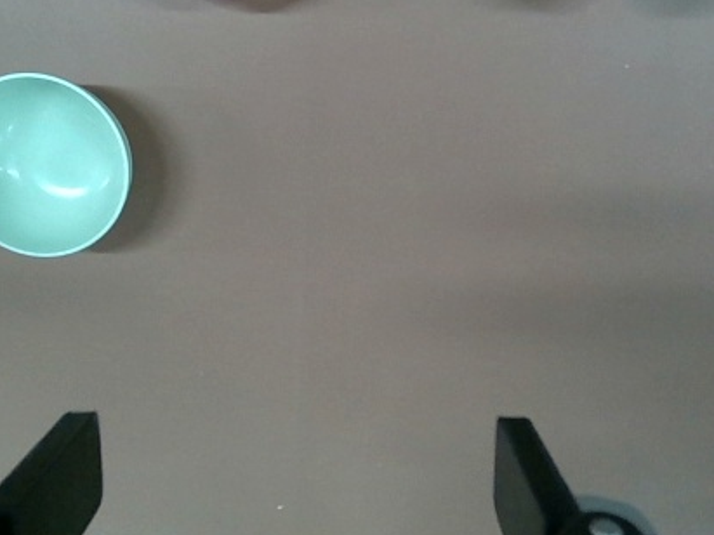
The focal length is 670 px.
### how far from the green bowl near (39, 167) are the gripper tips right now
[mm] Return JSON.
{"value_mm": 442}

